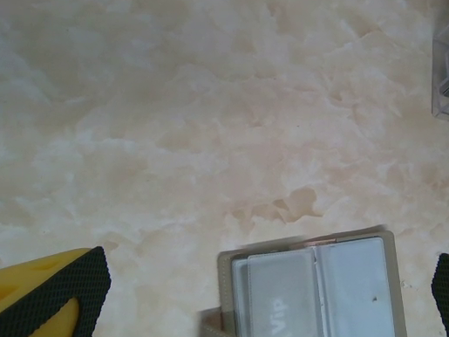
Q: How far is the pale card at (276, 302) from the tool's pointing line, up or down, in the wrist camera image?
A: down by 15.2 centimetres
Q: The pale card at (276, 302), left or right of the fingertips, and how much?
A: right by 0.4 centimetres
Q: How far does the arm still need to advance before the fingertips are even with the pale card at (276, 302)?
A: 11.3 centimetres
